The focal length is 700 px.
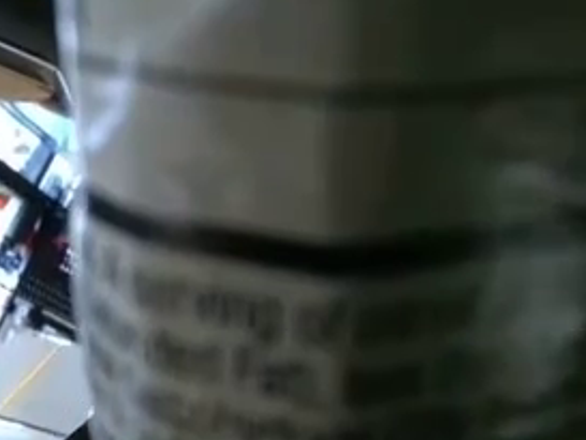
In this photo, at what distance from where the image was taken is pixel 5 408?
129.27 inches

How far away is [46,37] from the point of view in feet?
1.48

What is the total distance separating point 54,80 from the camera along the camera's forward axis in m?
0.49

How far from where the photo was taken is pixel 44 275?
2.43 m

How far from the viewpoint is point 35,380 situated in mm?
3321

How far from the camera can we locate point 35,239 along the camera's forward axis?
241.3 cm
